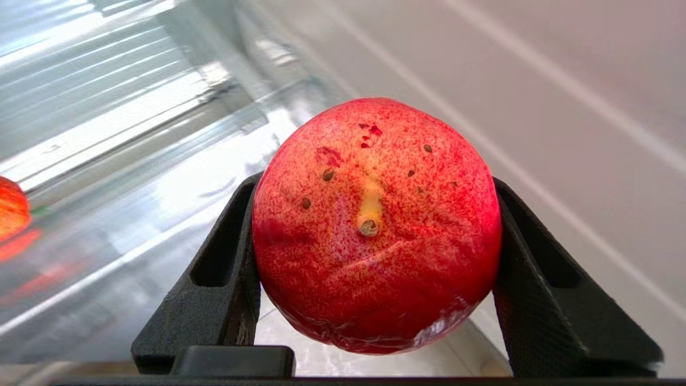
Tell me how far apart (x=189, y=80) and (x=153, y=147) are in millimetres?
104

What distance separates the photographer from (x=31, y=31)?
40.2 centimetres

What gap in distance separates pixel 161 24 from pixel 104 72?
0.096 meters

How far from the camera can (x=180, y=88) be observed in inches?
18.73

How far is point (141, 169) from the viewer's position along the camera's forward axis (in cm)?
45.5

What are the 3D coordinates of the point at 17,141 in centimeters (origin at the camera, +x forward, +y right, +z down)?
(40.6, -38.4, -5.9)

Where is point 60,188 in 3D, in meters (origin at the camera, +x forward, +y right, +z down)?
(0.439, -0.361, -0.005)

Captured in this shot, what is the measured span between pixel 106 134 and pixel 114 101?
0.152 feet

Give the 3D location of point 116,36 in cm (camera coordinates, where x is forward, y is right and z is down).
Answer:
(44.5, -29.3, -20.1)

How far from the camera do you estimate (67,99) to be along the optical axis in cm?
42.6

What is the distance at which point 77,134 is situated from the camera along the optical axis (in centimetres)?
43.2

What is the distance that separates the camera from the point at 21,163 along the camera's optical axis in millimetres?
415

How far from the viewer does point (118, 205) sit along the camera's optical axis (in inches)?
17.96

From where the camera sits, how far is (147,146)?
1.540ft

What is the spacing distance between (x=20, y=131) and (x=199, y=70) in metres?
0.218

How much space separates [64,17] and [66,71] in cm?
6.0

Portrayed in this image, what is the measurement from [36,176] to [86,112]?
0.338 ft

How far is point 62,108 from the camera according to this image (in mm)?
424
